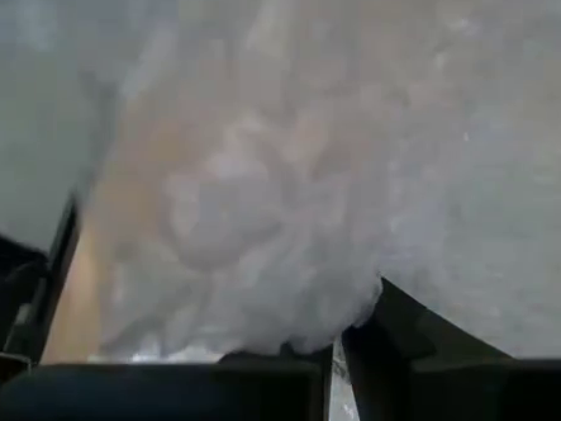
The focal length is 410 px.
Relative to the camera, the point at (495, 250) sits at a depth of 22.4 centimeters.
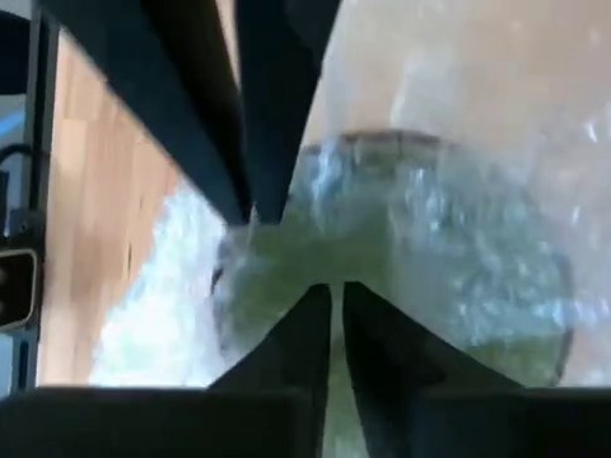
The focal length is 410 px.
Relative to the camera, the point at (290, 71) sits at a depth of 4.7 centimeters.
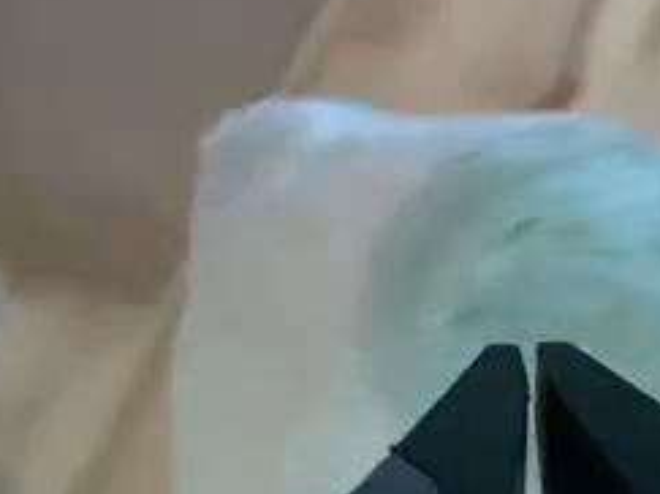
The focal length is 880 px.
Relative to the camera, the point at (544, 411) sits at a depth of 9.0 centimeters.
